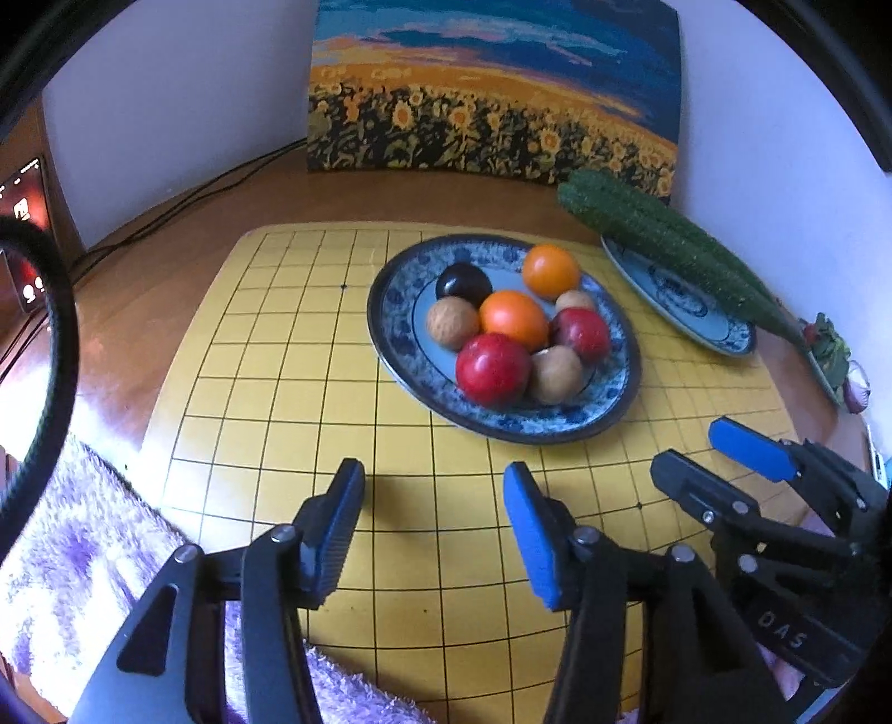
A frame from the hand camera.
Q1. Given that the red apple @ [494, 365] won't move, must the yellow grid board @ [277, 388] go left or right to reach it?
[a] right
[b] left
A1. a

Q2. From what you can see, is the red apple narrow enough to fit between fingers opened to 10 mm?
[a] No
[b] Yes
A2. a

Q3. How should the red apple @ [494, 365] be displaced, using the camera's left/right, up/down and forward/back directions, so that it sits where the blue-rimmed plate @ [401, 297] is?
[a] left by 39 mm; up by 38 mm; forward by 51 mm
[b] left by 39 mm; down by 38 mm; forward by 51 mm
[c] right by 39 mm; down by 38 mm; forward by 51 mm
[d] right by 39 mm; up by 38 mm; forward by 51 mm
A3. a

